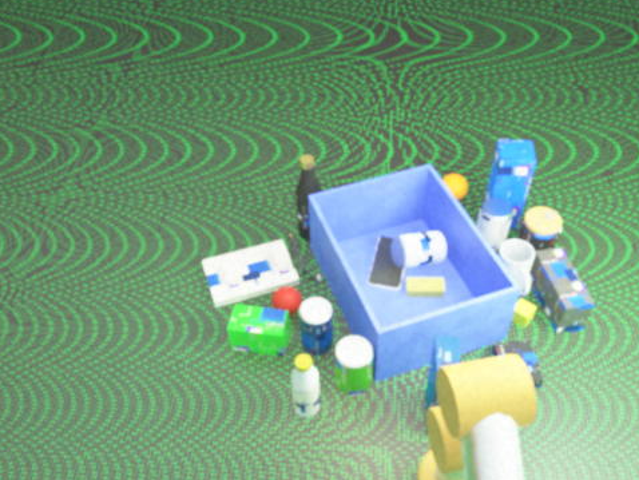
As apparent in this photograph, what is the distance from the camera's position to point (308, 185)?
148.4cm

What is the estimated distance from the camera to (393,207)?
1572mm

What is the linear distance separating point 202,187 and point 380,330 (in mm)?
752

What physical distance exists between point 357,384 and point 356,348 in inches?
2.99

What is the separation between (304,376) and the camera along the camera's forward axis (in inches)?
46.51

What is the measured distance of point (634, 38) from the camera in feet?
7.258

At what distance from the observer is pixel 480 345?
1366 millimetres

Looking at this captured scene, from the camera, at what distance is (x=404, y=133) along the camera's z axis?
1885 mm

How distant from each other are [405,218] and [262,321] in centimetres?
48.0

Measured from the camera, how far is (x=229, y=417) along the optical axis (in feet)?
4.185

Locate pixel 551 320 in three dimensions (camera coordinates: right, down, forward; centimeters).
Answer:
(50.0, 17.3, 139.8)

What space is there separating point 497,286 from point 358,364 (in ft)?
1.118

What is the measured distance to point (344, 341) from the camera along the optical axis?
4.133 feet

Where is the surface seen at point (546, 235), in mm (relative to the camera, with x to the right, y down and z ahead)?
(504, -9, 1447)

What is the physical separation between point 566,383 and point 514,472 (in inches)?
20.25

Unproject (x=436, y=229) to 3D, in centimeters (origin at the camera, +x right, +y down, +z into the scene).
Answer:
(28.1, -2.6, 156.6)

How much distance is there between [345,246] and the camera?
1.579m
